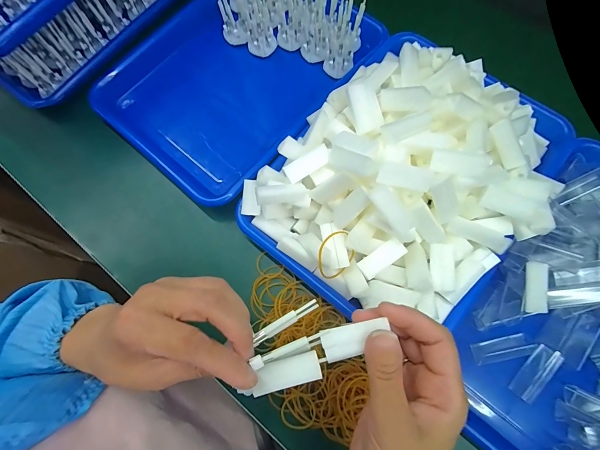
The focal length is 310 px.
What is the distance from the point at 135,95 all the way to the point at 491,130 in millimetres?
433

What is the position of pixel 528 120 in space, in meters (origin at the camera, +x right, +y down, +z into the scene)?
(0.222, -0.102, 0.303)

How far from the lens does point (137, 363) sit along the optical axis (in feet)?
0.65

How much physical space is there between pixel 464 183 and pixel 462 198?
0.067ft

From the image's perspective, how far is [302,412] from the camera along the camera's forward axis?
0.30 meters

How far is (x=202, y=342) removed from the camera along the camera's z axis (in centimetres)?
18.3

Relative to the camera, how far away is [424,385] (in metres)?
0.20

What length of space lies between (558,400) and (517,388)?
3.7 centimetres

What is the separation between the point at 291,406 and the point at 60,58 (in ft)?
1.70

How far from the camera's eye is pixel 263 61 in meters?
0.43

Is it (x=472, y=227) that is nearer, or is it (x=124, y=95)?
(x=472, y=227)

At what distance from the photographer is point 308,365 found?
0.20 metres

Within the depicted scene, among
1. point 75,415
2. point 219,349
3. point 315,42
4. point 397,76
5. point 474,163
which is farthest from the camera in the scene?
point 315,42

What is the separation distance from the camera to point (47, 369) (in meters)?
0.23

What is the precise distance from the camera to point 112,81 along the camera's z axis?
0.41 m

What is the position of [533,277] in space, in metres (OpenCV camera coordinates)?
(0.218, 0.049, 0.291)

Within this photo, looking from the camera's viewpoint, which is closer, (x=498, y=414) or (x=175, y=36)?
(x=498, y=414)

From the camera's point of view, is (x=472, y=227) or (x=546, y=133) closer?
(x=472, y=227)

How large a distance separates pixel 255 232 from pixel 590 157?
372mm

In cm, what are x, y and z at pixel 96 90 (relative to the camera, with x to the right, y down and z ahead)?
(-25.7, -17.0, 39.4)

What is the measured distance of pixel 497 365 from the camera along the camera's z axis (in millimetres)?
300

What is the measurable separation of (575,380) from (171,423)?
1.186 ft

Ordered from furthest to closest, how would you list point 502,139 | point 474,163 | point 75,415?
1. point 502,139
2. point 474,163
3. point 75,415
